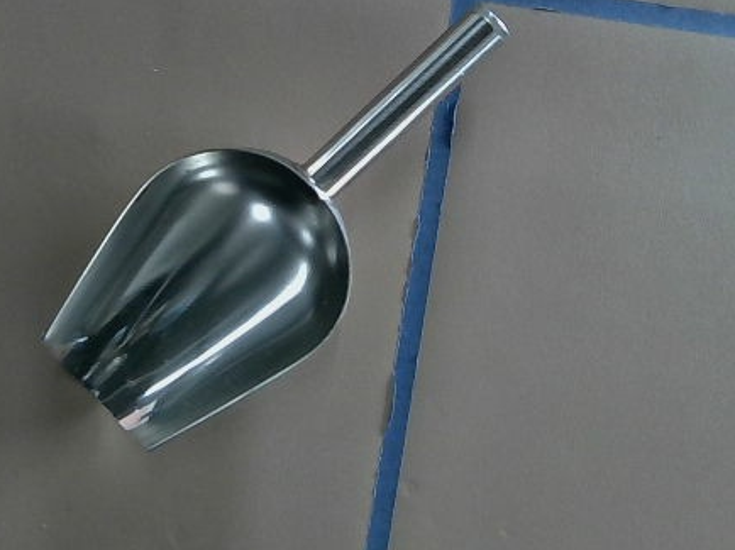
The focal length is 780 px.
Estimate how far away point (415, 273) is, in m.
0.361
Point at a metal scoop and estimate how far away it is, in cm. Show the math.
Pixel: (210, 298)
Opposite edges: (98, 398), (486, 10)
Apparent span = sqrt((486 - 98)**2 + (398 - 10)**2) = 549 px
Physical span ~ 23.6 cm
Depth = focal length * physical span / apparent span = 780 * 23.6 / 549 = 33.5 cm
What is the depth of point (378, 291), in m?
0.362
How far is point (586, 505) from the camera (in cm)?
36.4
